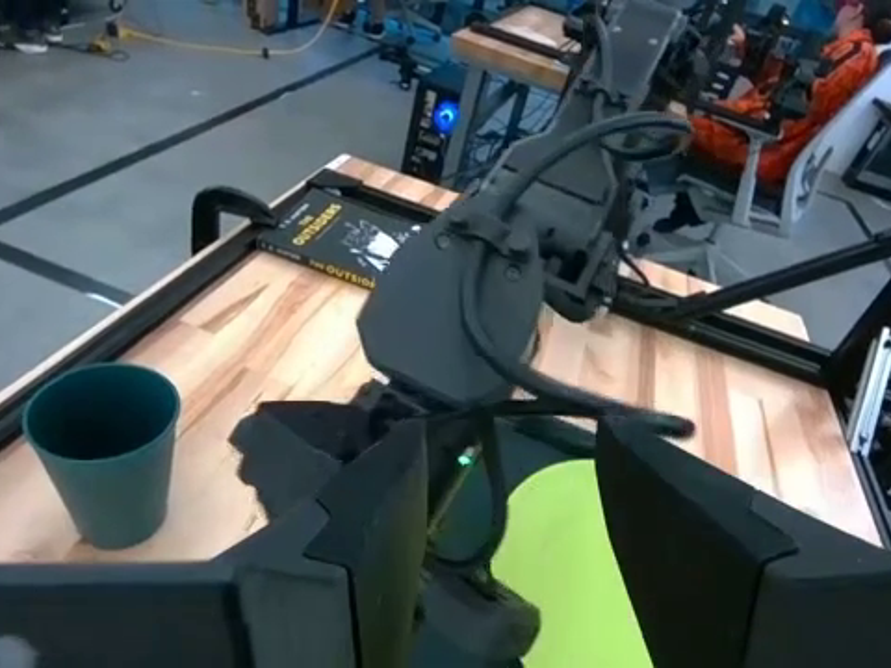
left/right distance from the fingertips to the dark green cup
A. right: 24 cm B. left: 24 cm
B.
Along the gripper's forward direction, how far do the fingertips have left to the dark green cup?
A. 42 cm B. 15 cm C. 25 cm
C.
